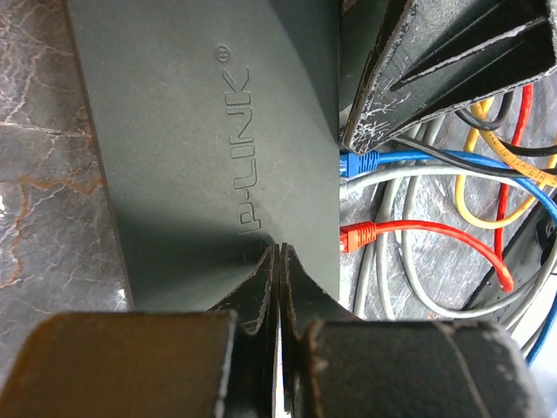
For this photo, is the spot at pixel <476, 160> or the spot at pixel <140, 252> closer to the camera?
The spot at pixel <140, 252>.
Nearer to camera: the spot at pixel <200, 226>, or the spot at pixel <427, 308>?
The spot at pixel <200, 226>.
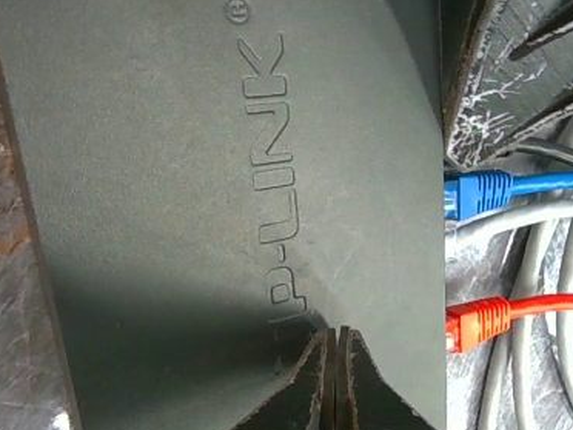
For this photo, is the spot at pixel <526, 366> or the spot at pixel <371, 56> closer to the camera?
The spot at pixel <371, 56>.
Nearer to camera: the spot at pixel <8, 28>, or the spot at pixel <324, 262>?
The spot at pixel <8, 28>.
